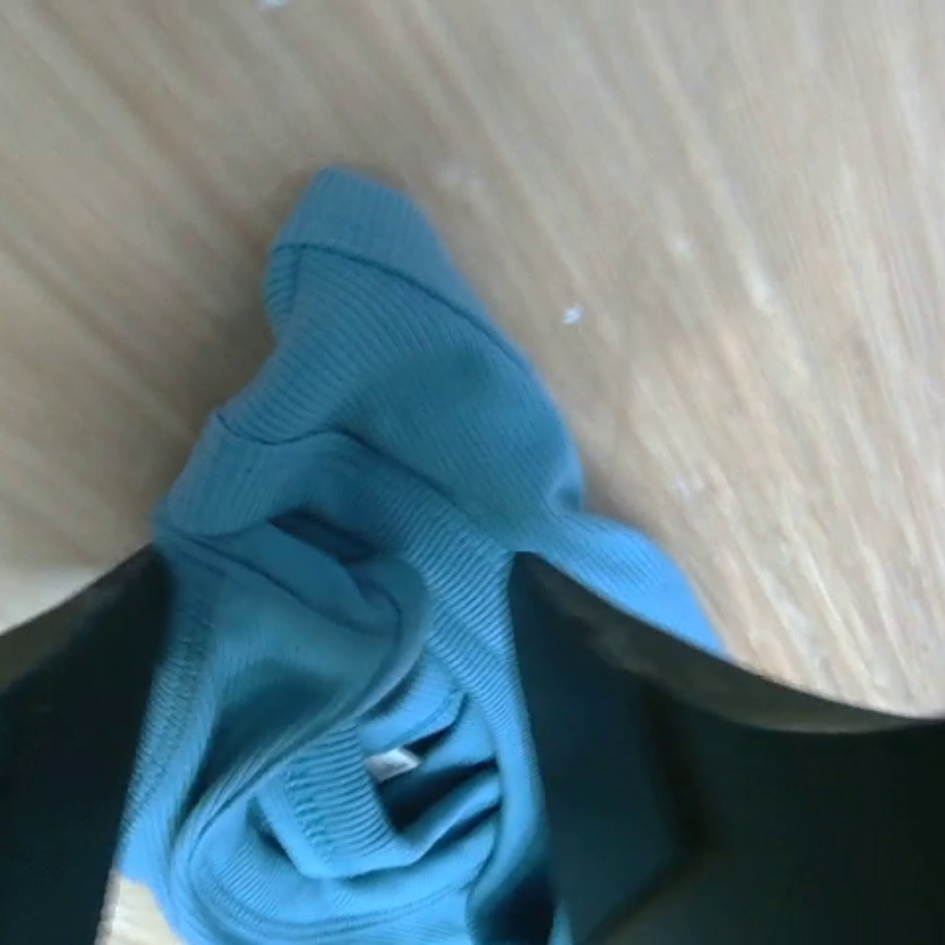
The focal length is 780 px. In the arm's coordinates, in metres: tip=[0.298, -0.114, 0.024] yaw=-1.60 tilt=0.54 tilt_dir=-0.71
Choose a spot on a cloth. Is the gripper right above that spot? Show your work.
Cloth: pixel (345, 520)
Going straight down, the gripper lands at: (340, 571)
Offset right in the image ≈ 0.003 m
Offset up in the image ≈ 0.009 m
Image right, in the arm's axes = (cos(yaw), sin(yaw)) = (cos(-1.60), sin(-1.60)) = (-0.029, -1.000)
Image up, in the arm's axes = (-sin(yaw), cos(yaw)) = (1.000, -0.029)
Move = offset right × image right + offset up × image up = 0.003 × (-0.029, -1.000) + 0.009 × (1.000, -0.029) = (0.009, -0.003) m
Goal = tip + move = (0.298, -0.114) + (0.009, -0.003) = (0.307, -0.117) m
Distance to move = √(0.009² + (-0.003)²) = 0.009 m
Lined up (within 0.02 m)? 0.009 < 0.02, so yes
